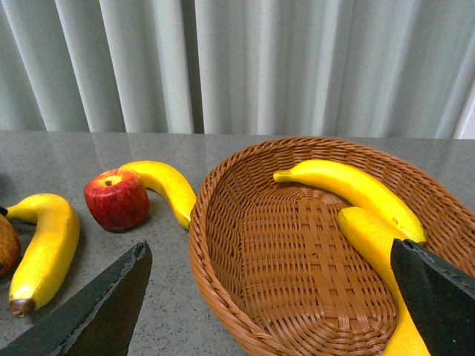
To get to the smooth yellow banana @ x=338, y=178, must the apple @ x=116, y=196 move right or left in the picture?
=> right
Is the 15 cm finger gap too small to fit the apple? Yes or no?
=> no
